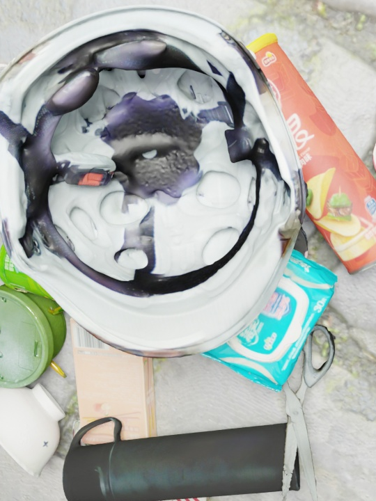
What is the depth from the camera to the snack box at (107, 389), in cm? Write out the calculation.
Opposite edges: (72, 319), (84, 443)
Actual span parallel to the image plane ~ 14.0 cm
Apparent span = sqrt((84 - 72)**2 + (443 - 319)**2) = 125 px
Focal length ~ 640 px
Distance = focal length * actual span / apparent span = 640 * 14.0 / 125 = 71.7 cm
